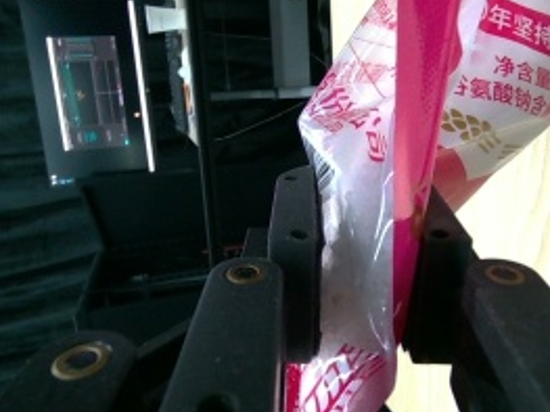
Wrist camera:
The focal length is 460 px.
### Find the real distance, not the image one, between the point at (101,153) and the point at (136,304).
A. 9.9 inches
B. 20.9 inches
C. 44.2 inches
B.

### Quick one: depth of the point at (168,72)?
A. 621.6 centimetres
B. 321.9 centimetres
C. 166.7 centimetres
C.

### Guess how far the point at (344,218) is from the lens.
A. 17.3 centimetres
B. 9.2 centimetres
B.

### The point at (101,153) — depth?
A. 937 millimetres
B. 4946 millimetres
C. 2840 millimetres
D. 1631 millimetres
D.

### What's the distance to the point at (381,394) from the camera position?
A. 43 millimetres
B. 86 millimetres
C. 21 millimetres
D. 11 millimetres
B.

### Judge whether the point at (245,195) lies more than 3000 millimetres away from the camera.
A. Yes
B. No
B.

